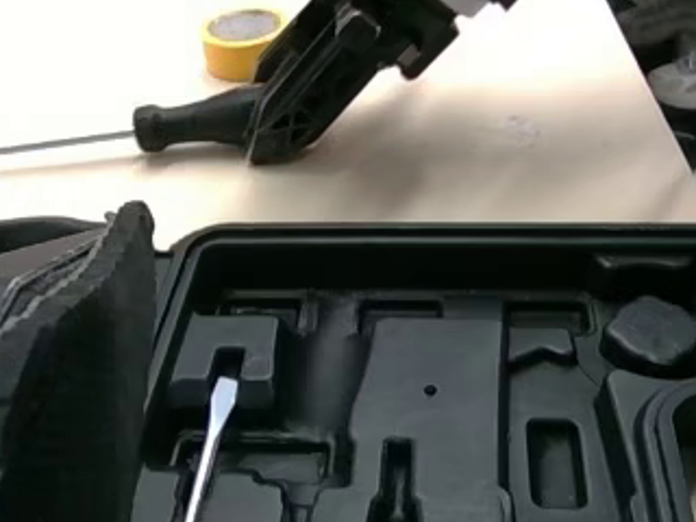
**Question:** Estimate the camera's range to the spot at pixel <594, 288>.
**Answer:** 27 cm from the camera.

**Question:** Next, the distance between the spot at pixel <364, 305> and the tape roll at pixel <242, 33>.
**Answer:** About 19 cm, straight-line.

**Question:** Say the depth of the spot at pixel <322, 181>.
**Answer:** The spot at pixel <322, 181> sits about 36 cm away.

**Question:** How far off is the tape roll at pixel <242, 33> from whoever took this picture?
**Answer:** 41 cm.

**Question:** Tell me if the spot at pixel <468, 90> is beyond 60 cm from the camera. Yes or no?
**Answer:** no

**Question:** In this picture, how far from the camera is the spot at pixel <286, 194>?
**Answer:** 35 cm.

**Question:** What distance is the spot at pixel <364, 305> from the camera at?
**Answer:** Close to 28 cm.

